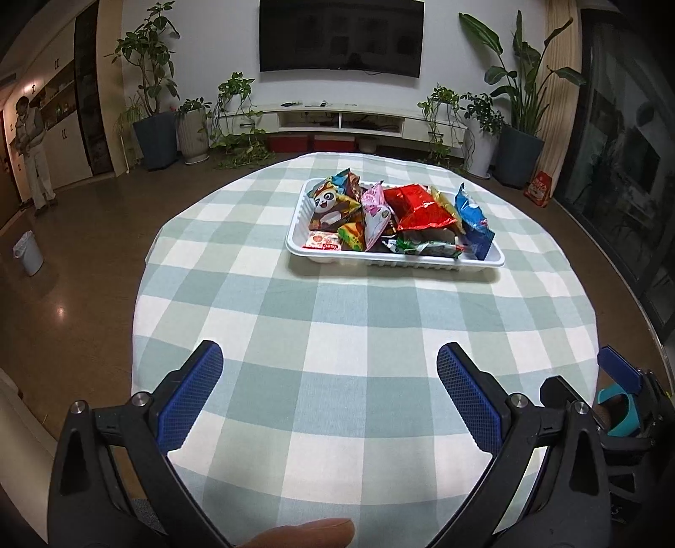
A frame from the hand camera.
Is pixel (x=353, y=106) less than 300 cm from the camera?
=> Yes
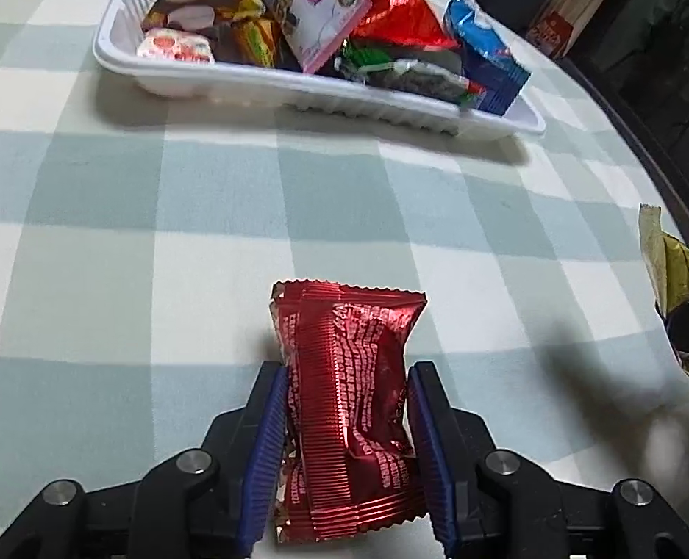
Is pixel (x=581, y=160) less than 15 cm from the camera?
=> No
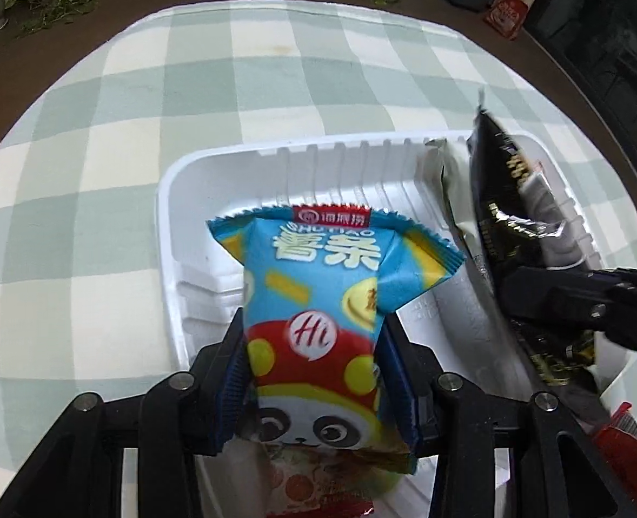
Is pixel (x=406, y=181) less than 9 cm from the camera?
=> No
